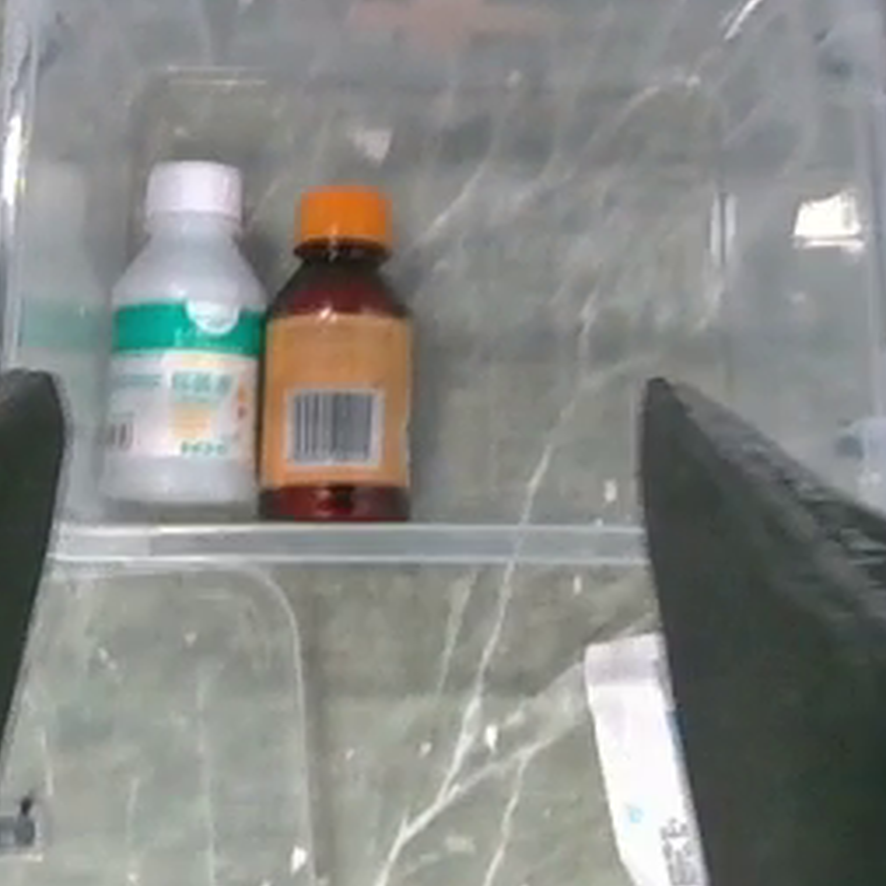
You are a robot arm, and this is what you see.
Find the real distance, not the image one, between the white bottle near (183, 302) and the orange cap near (330, 215). (in cm) 5.1 cm
Edge to edge, how wide is the white bottle near (183, 302)? (in cm) 4.2 cm
How long is the white bottle near (183, 302), as best you can tell? (in cm) 10.0 cm
